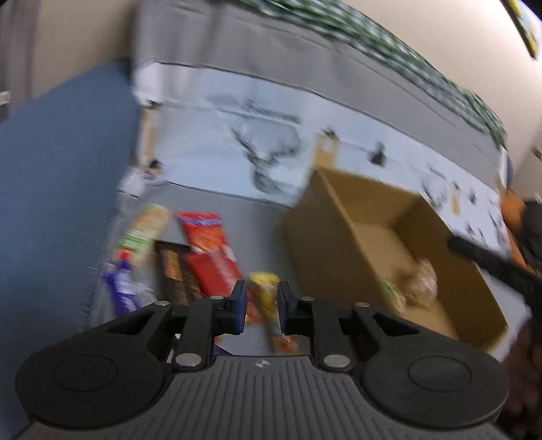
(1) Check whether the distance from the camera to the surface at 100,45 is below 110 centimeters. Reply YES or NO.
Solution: YES.
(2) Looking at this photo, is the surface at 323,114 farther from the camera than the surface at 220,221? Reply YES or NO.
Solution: YES.
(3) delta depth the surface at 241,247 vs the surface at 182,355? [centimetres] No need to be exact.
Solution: 32 centimeters.
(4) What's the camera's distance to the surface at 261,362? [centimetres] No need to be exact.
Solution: 6 centimeters.
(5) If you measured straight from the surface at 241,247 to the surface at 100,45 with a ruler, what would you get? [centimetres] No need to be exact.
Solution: 70 centimeters.
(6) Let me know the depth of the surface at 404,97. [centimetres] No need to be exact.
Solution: 58 centimeters.
